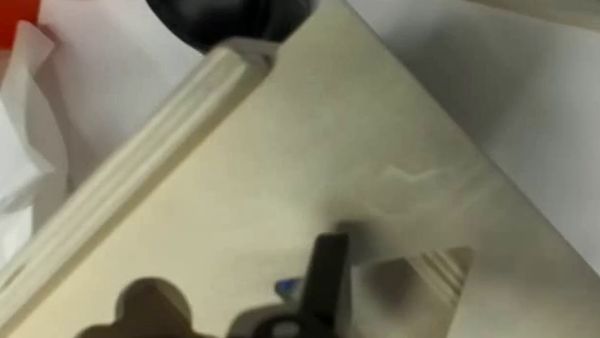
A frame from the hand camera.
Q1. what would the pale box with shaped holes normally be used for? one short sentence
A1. It's used for fitting shaped blocks through matching holes.

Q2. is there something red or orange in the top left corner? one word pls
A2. Yes

Q3. Give the 3D distance separating the point at (64, 102) and the point at (246, 232). (Unit: millimeters) Roughly is fine.
A3. 188 mm

Q4. How far is the shape sorter at (245, 216) away from the point at (199, 261) (millimeters)? Roughly is fine.
A4. 16 mm

Q5. Who is nearer to the camera, the point at (251, 296) or the point at (91, 137)?
A5. the point at (251, 296)

Q6. Determine whether the point at (246, 232) is positioned at a distance of less than 80 mm from the camera. (yes/no)
A6. no

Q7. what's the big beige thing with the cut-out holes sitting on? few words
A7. on a white surface

